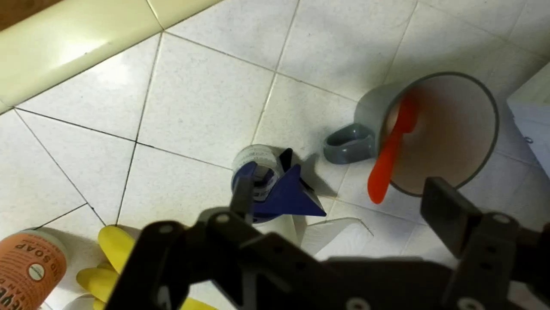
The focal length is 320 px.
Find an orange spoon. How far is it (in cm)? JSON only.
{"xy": [380, 173], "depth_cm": 21.4}
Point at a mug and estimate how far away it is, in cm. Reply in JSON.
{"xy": [447, 147], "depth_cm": 27.5}
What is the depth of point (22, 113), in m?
0.288
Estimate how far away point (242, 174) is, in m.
0.277
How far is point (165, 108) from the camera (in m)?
0.303
